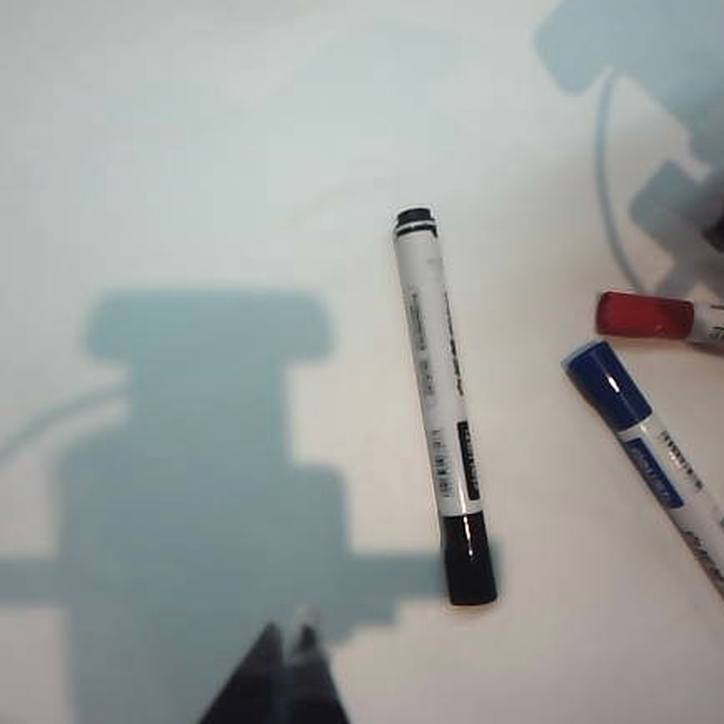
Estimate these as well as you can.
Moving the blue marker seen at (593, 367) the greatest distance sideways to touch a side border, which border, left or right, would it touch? left
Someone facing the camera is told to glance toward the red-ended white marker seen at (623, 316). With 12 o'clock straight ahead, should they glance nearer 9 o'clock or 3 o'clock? 9 o'clock
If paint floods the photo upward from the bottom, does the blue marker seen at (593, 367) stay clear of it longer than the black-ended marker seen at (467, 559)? yes
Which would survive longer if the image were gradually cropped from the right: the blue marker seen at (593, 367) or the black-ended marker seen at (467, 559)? the black-ended marker
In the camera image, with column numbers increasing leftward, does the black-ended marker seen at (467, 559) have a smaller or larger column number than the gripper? smaller
